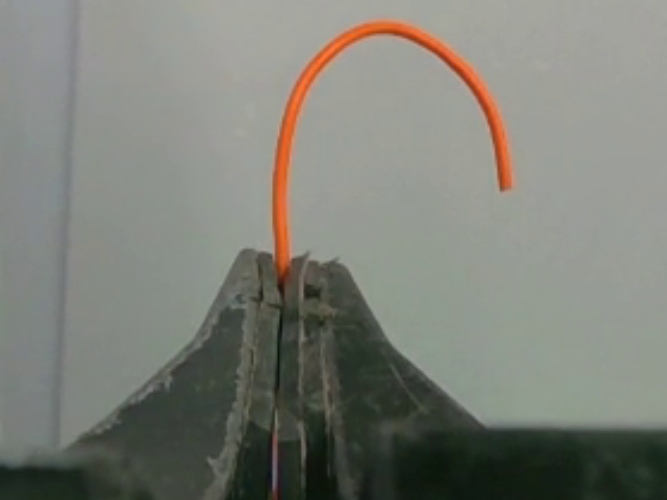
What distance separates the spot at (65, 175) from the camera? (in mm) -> About 555 millimetres.
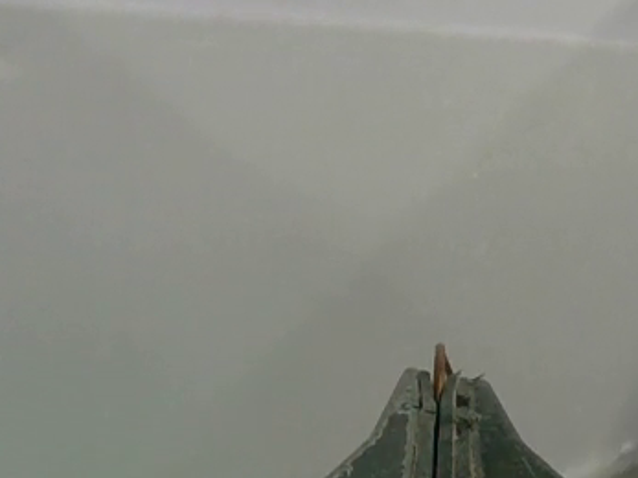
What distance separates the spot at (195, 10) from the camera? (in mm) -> About 538 millimetres.
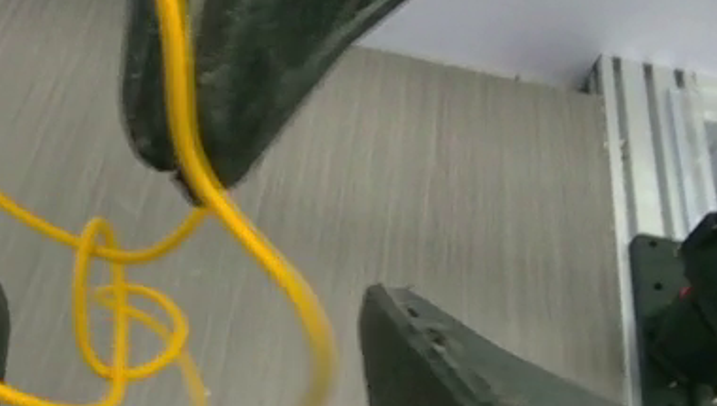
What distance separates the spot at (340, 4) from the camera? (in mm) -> About 101 millimetres.
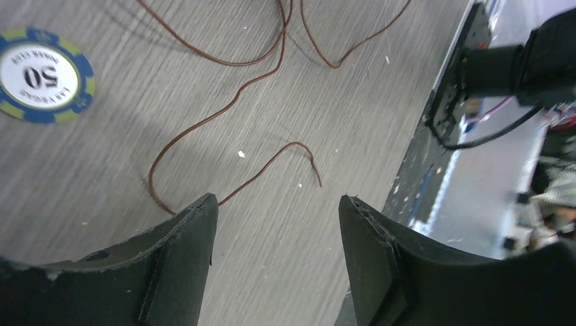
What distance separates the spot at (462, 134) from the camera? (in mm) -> About 428 millimetres.
